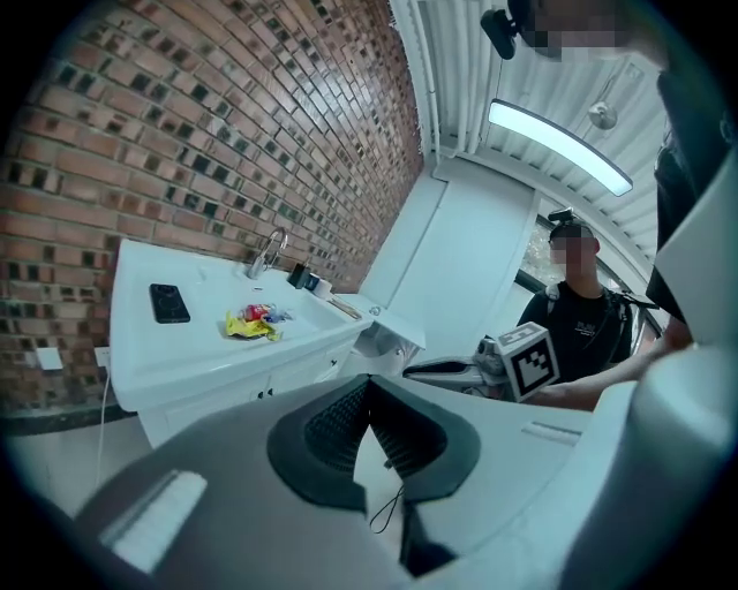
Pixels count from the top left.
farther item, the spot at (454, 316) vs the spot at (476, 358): spot at (454, 316)
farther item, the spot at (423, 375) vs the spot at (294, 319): spot at (294, 319)
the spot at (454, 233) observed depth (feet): 5.5
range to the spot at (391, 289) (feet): 6.1
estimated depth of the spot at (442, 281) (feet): 5.6
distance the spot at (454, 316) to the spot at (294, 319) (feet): 4.9
